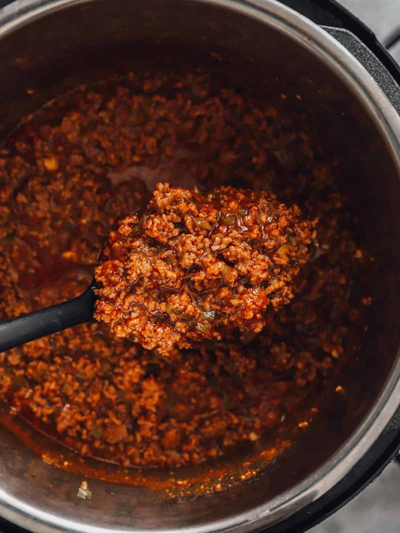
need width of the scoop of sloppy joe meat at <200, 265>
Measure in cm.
7.0

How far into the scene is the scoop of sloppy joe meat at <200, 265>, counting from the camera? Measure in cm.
35.4

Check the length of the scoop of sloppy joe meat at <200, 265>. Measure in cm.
10.2

